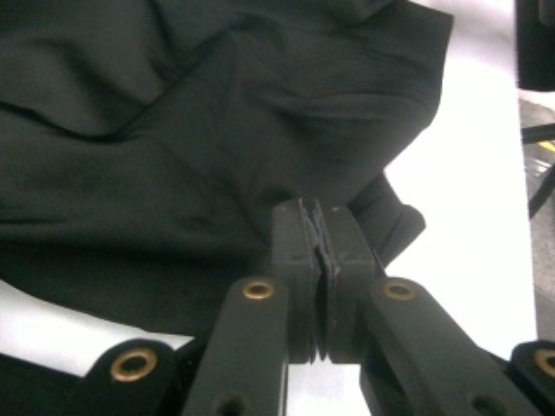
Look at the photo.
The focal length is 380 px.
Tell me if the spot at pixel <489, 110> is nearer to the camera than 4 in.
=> No
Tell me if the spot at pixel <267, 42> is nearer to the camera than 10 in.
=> Yes
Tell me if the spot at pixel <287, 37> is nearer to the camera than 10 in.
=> Yes
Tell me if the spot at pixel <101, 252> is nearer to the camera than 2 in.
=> No
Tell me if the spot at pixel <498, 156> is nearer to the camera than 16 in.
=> Yes
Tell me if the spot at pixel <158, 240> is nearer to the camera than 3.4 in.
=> No
